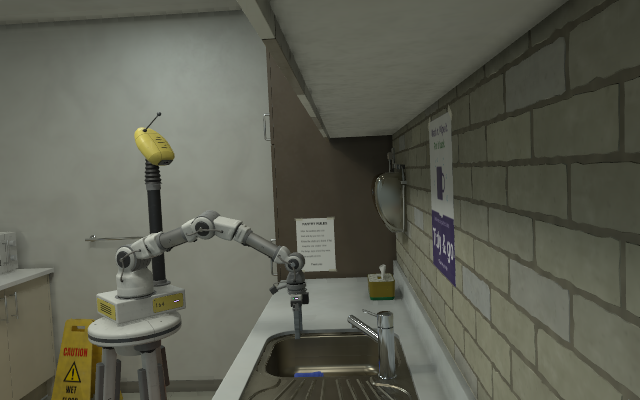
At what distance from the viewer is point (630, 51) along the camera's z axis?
0.454 meters

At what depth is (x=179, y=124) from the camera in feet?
11.077

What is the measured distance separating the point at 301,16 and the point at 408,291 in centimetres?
166.5

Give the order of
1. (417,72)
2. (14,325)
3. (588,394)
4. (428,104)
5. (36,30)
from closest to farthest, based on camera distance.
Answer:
(588,394), (417,72), (428,104), (14,325), (36,30)

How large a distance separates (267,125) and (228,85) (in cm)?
37.7

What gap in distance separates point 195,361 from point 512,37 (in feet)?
10.743

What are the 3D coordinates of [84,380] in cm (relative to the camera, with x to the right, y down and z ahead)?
(-147.8, 113.3, 311.0)

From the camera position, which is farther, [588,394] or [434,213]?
[434,213]

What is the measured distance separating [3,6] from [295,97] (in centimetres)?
195.1

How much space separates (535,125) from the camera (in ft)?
2.249

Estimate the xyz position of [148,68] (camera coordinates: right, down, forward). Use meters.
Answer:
(-1.164, -0.893, 3.364)

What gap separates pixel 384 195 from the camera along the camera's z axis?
218.0 cm

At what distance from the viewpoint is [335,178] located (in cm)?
273.5

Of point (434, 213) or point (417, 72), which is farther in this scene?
point (434, 213)

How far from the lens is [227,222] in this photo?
1726 millimetres

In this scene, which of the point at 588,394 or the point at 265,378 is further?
the point at 265,378

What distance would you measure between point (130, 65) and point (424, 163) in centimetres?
250.1

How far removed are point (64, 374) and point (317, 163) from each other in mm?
2117

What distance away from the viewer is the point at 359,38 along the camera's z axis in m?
0.695

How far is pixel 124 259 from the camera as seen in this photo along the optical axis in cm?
183.8

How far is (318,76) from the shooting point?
3.142 feet

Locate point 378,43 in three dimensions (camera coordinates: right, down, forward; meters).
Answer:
(0.086, -0.230, 0.727)

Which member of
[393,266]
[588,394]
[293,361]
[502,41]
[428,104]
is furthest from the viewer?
[393,266]
